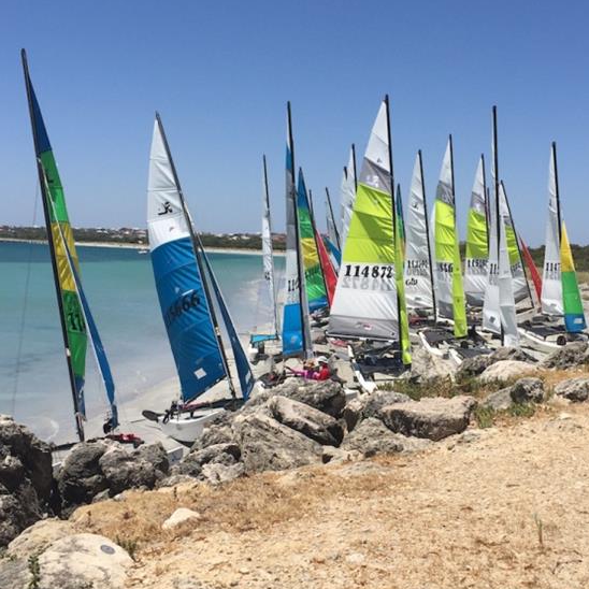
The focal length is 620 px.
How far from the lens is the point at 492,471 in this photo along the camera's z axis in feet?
20.9

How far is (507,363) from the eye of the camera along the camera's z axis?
11211 millimetres

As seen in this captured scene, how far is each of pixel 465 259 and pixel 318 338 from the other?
678cm

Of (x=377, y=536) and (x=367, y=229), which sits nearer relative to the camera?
(x=377, y=536)

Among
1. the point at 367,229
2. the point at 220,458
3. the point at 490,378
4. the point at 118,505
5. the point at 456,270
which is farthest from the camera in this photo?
the point at 456,270

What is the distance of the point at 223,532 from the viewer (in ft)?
18.0

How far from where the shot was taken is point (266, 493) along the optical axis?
6.36 m

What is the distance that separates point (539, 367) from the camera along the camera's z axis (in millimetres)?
11878

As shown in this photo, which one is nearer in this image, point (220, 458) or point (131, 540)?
point (131, 540)

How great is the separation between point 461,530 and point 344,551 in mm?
1006

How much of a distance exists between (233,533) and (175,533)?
531 mm

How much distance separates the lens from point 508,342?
1752 centimetres

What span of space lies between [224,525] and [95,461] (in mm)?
3712

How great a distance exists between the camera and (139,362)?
77.0 feet

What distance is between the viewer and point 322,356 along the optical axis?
1863 centimetres

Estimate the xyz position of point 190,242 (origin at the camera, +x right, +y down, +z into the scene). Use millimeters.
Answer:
(-2249, -1147, 13764)

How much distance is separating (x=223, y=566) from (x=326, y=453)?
3.35m

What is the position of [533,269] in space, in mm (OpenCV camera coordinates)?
(10364, -1090, 26199)

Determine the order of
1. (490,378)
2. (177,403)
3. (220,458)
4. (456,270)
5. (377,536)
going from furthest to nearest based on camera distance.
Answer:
1. (456,270)
2. (177,403)
3. (490,378)
4. (220,458)
5. (377,536)

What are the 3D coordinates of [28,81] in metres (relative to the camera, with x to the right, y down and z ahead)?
(-4.72, -3.81, 11.34)

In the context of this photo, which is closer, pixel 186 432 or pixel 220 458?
pixel 220 458

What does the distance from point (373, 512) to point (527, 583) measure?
1.64m

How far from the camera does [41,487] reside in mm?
8351
